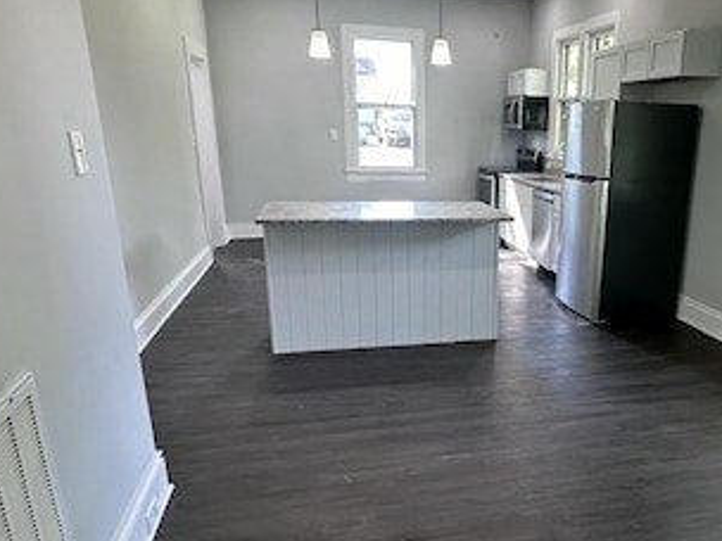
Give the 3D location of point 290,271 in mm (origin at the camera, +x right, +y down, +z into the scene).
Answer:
(-356, 25, 3745)

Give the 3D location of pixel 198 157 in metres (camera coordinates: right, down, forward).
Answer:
(-1.48, -1.08, 6.61)

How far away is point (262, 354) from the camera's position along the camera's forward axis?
3925 mm

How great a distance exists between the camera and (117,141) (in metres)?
4.15

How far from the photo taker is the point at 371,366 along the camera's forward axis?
3.61 metres

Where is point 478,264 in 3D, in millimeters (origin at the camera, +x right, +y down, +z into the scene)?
(782, -29, 3806)

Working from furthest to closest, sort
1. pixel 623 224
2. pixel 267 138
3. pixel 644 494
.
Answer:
pixel 267 138 > pixel 623 224 > pixel 644 494

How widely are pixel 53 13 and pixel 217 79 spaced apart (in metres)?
5.71

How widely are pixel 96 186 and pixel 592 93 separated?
4.62 meters

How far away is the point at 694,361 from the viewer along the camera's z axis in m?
3.38

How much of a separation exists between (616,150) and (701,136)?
0.66 metres

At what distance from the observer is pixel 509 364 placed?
11.6 feet

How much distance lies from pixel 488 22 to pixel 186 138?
3.78 metres

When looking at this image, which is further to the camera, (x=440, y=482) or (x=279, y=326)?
(x=279, y=326)

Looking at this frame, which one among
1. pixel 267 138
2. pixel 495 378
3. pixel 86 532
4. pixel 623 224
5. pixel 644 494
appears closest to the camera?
pixel 86 532

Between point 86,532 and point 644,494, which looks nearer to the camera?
point 86,532

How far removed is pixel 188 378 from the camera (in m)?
3.64

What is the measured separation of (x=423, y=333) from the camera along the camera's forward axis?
390 cm

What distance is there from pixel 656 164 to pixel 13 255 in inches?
150

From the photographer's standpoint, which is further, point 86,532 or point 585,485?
point 585,485

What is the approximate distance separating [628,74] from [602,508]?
355cm

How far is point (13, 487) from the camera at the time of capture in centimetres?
139

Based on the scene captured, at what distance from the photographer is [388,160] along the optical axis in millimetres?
7689
